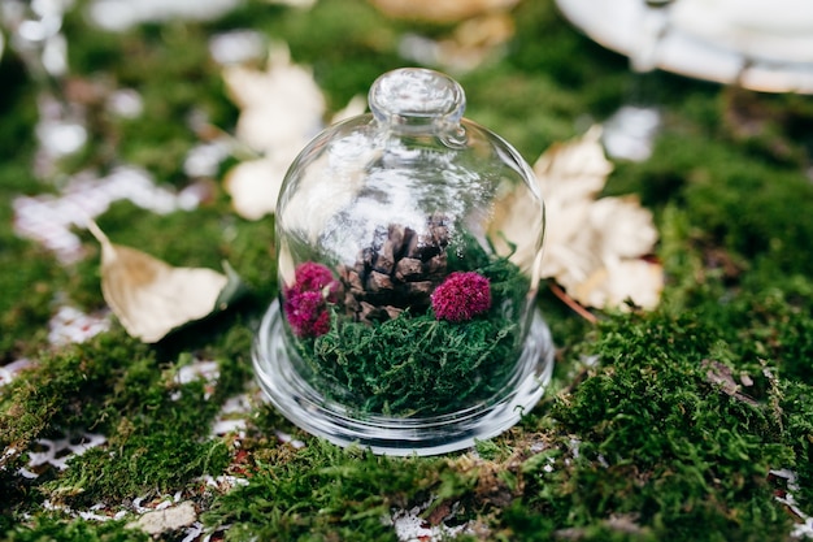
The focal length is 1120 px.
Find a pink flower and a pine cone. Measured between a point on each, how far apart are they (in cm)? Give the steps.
Pink flower: pixel (311, 299), depth ≈ 39.0 cm
Pine cone: pixel (396, 271), depth ≈ 37.5 cm
Difference in the image plane ≈ 3.2 cm
Depth difference = 39.0 − 37.5 = 1.5 cm
Straight-line distance = √(difference in the image plane² + depth difference²) = √(3.2² + 1.5²) = 3.5 cm
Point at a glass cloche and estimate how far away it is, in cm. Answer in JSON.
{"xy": [407, 278], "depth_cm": 37.5}
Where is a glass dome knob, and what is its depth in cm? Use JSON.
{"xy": [417, 99], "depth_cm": 37.5}
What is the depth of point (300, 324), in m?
0.394
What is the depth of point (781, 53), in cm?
54.7
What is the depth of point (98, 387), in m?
0.404
